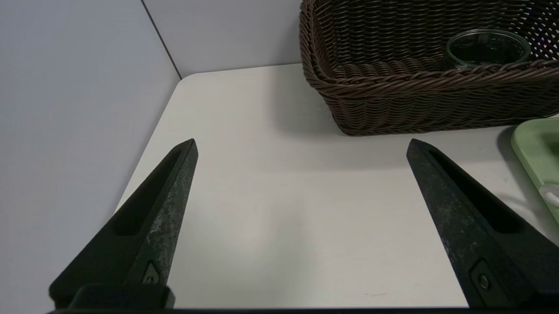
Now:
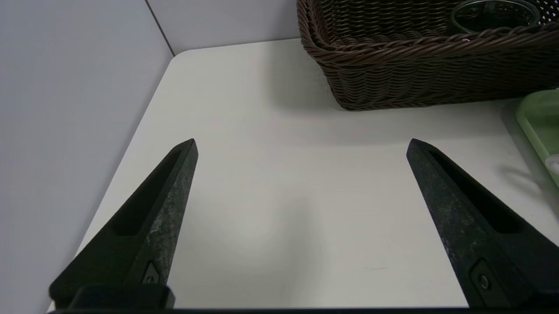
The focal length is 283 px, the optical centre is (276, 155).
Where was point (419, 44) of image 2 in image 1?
[416, 78]
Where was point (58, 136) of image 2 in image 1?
[70, 161]
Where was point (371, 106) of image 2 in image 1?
[371, 132]
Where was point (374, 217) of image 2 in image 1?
[374, 243]
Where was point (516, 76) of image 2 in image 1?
[510, 106]
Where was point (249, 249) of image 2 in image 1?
[252, 274]
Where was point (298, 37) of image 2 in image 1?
[300, 62]
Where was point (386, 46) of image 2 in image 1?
[384, 80]
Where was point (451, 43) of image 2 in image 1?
[446, 78]
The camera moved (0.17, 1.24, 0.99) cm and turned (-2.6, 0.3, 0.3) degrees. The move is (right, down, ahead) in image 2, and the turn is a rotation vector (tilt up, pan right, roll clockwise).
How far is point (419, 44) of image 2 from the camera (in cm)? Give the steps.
Same point in image 1: (416, 78)
Lens distortion: small
Corrected for the turn = (416, 78) rotated by (2.6, -0.3, -0.3) degrees = (416, 64)
Parallax in y = 64 - 44 = 20 px
Pixels from centre = 64 - 155 = -91 px
Depth = (focal length * move down - pixels from centre * move ahead) / parallax = (283 * 1.24 - (-91) * 0.99) / 20 = (350.92 - (-90.09)) / 20 = 441.01 / 20 = 22.1 cm
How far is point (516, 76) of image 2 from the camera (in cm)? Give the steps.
Same point in image 1: (510, 106)
Lens distortion: small
Corrected for the turn = (510, 106) rotated by (2.6, -0.3, -0.3) degrees = (509, 92)
Parallax in y = 92 - 76 = 16 px
Pixels from centre = 92 - 155 = -63 px
Depth = (focal length * move down - pixels from centre * move ahead) / parallax = (283 * 1.24 - (-63) * 0.99) / 16 = (350.92 - (-62.37)) / 16 = 413.29 / 16 = 25.8 cm
